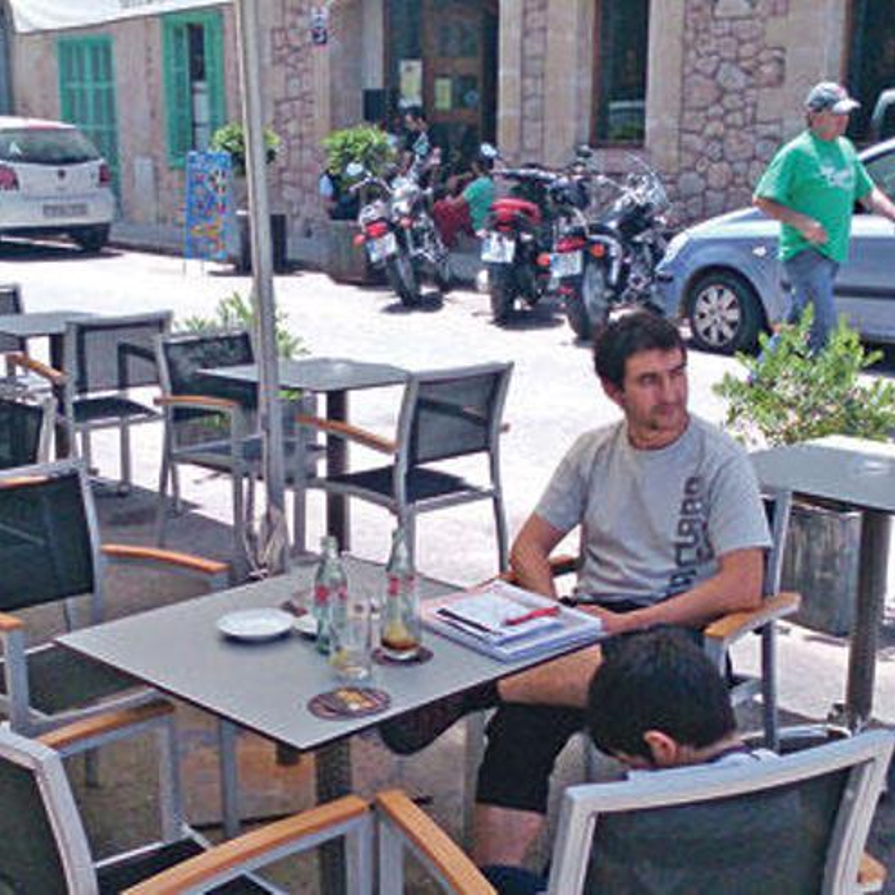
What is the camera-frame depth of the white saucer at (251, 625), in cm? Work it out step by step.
Opposite edges: (216, 628), (296, 620)
True size across the view ≈ 16.1 cm
Size in pixels = √((296 - 216)² + (628 - 620)²) = 80 px
Focal length ≈ 1420 px
Distance from the camera = focal length · true size / size in pixels = 1420 · 16.1 / 80 = 285.8 cm
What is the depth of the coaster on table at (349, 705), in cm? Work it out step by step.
Opposite edges: (308, 706), (391, 700)
True size across the view ≈ 14.7 cm
Size in pixels = √((391 - 308)² + (706 - 700)²) = 83 px
Distance from the camera = focal length · true size / size in pixels = 1420 · 14.7 / 83 = 251.5 cm
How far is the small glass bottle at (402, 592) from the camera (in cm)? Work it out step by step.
Opposite edges: (399, 525), (399, 660)
True size across the view ≈ 26.2 cm
Size in pixels = 660 - 525 = 135 px
Distance from the camera = focal length · true size / size in pixels = 1420 · 26.2 / 135 = 275.6 cm
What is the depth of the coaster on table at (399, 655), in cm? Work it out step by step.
Opposite edges: (373, 655), (433, 655)
True size across the view ≈ 11.5 cm
Size in pixels = 433 - 373 = 60 px
Distance from the camera = focal length · true size / size in pixels = 1420 · 11.5 / 60 = 272.2 cm
